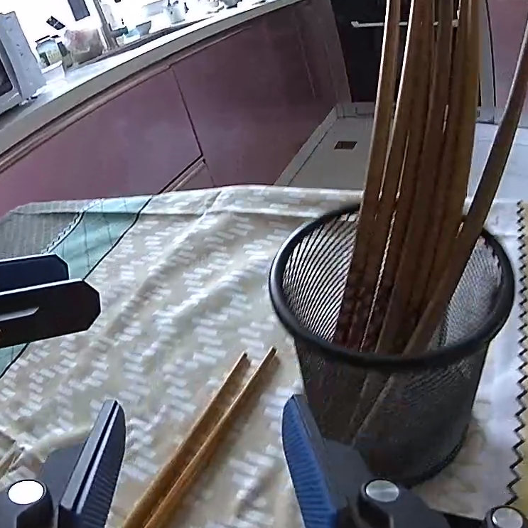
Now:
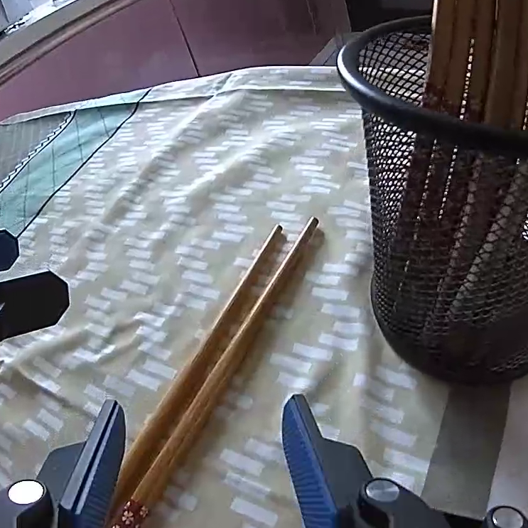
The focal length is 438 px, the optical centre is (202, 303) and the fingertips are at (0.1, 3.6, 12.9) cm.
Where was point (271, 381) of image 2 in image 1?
[227, 480]
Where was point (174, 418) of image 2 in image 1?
[156, 502]
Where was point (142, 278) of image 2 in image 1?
[136, 389]
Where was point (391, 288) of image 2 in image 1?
[321, 401]
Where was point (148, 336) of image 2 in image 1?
[139, 438]
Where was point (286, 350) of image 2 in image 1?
[240, 457]
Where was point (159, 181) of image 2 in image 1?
[153, 299]
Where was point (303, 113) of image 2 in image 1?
[278, 237]
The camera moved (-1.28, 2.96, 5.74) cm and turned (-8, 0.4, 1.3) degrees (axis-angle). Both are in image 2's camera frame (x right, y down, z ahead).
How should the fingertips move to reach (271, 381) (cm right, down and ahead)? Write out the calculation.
In image 1: (227, 480)
Lens distortion: significant, but it mostly cancels in the depth
With the camera's turn undone = (227, 480) rotated by (8, -0.4, -1.3) degrees = (226, 412)
Disparity in x = 226 - 271 = -45 px
Pixels from centre = 226 - 202 = 24 px
Depth = (focal length * move right - pixels from centre * move ahead) / disparity = (438 * (-1.28) - 24 * 5.74) / (-45) = (-560.64 - 137.76) / (-45) = -698.4 / (-45) = 15.5 cm
Right of the camera = (x - centre x) * depth / focal length = (271 - 202) * 15.5 / 438 = 2.4 cm
Down from the camera = (y - centre y) * depth / focal length = (381 - 303) * 15.5 / 438 = 2.8 cm
Offset = (right, down, depth) - fingertips = (2.4, 2.8, 15.5) - (0.1, 3.6, 12.9) = (2.3, -0.8, 2.6) cm
Would the fingertips close on that exact spot? no
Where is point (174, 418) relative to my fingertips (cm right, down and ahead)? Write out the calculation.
In image 1: (156, 502)
Lens distortion: too large to triangulate
Depth: about 16.0 cm
Right of the camera = (x - centre x) * depth / focal length = (174 - 202) * 16.0 / 438 = -1.0 cm
Down from the camera = (y - centre y) * depth / focal length = (418 - 303) * 16.0 / 438 = 4.2 cm
Offset = (right, down, depth) - fingertips = (-1.0, 4.2, 16.0) - (0.1, 3.6, 12.9) = (-1.1, 0.6, 3.1) cm
Would the fingertips close on that exact spot? no
